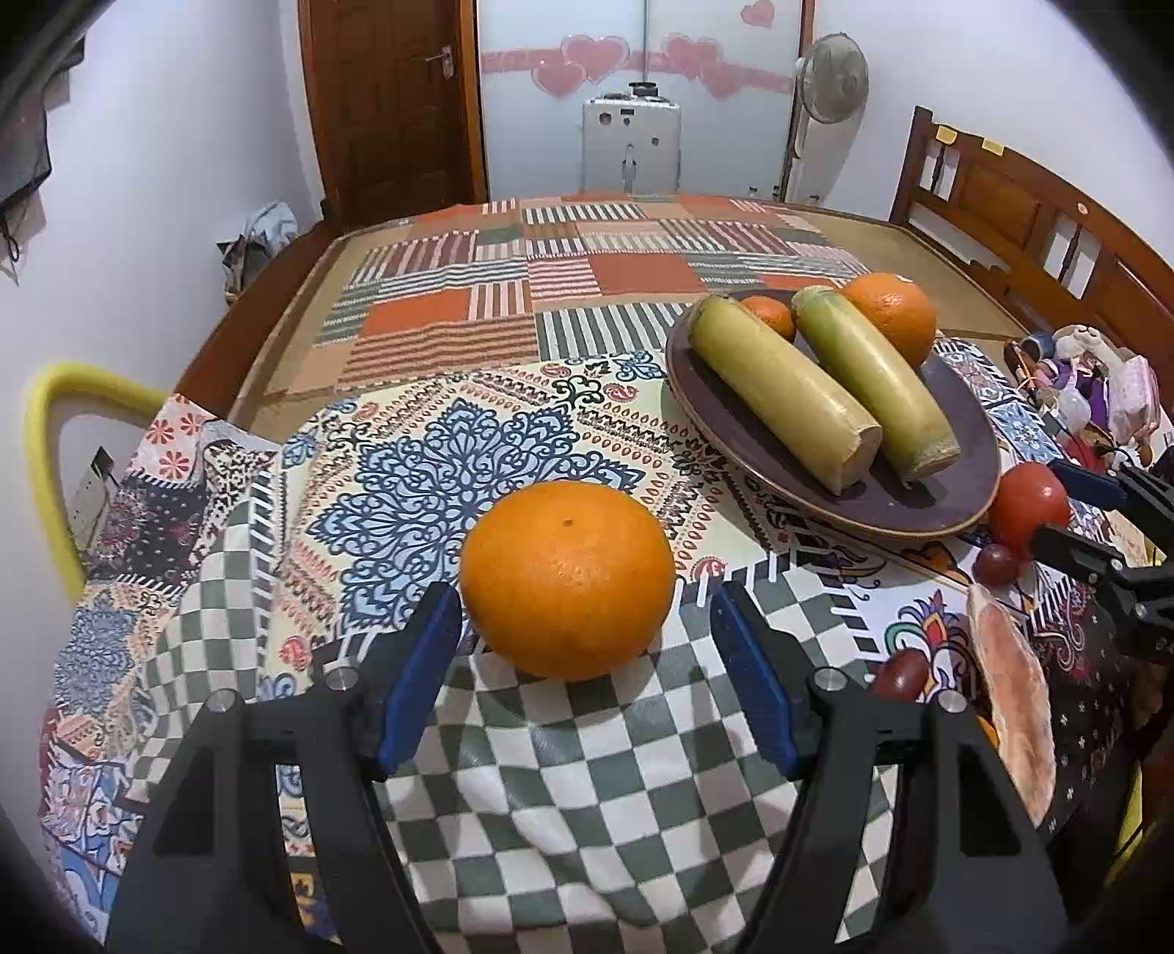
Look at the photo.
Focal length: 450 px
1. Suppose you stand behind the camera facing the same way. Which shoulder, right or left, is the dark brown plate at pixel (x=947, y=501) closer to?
right
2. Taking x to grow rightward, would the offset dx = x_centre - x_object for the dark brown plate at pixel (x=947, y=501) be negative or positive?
negative
